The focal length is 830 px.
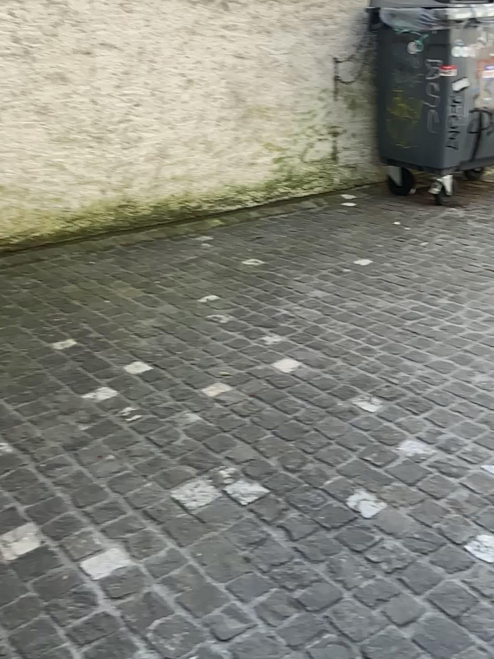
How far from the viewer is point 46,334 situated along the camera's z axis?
349cm

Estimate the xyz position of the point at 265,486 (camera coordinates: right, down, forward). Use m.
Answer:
(0.05, 0.44, 2.40)

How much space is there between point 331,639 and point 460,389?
1.28 metres

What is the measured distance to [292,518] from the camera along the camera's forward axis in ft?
7.40

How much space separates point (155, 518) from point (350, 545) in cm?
53

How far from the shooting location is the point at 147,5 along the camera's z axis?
15.1 ft

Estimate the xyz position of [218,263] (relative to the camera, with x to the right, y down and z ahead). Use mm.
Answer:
(-149, -338, 4307)

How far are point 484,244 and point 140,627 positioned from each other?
10.6 feet

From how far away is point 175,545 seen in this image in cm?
217

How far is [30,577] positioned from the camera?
6.83ft

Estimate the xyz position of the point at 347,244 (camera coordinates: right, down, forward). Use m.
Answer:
(0.55, -0.47, 4.58)

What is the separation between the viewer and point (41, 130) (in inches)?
175

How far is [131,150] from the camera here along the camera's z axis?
476 cm

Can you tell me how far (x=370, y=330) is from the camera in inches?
135

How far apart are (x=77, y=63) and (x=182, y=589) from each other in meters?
3.27

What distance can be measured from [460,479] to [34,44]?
3205 millimetres

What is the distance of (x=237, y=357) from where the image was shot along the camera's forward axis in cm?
321

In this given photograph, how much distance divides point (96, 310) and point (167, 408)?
1.00 m
